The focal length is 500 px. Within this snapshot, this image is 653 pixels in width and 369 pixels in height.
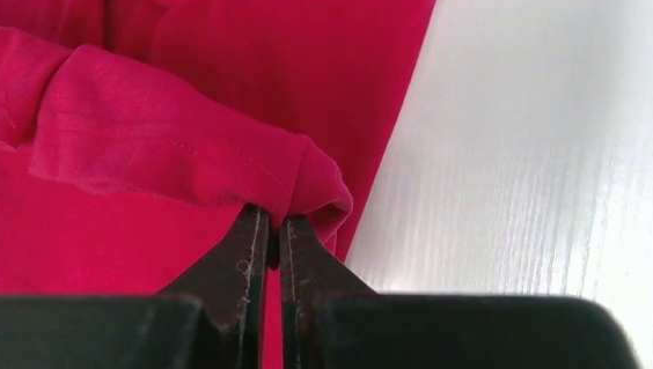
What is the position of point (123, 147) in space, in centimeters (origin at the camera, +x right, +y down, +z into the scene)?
(-6.3, -1.1, 15.0)

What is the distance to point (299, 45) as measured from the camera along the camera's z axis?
0.706 feet

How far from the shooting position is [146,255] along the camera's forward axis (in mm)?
233

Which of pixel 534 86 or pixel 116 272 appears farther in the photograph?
pixel 116 272

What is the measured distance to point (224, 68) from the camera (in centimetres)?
22.2

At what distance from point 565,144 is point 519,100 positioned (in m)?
0.024

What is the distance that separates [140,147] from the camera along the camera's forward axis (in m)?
0.148

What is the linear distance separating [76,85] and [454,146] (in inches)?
5.76

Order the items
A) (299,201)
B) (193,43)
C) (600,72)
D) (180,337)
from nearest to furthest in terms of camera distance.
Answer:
(180,337) < (299,201) < (600,72) < (193,43)

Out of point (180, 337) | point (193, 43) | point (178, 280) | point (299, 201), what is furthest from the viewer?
point (193, 43)

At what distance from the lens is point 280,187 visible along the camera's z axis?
0.134m

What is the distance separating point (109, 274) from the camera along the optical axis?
23.7 cm

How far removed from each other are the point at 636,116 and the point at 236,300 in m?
0.183

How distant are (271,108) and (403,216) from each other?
0.074 metres

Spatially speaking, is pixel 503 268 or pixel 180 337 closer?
pixel 180 337

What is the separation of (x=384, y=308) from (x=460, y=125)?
18.5 centimetres

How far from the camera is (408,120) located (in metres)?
0.215

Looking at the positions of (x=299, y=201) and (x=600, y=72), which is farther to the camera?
(x=600, y=72)

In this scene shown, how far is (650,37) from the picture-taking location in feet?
0.638

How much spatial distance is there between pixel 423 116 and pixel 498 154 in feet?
0.110

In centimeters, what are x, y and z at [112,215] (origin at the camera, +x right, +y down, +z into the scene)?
(-10.3, 1.5, 23.3)

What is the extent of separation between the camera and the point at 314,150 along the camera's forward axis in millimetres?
143

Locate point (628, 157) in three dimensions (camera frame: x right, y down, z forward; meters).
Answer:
(0.114, -0.010, 0.199)
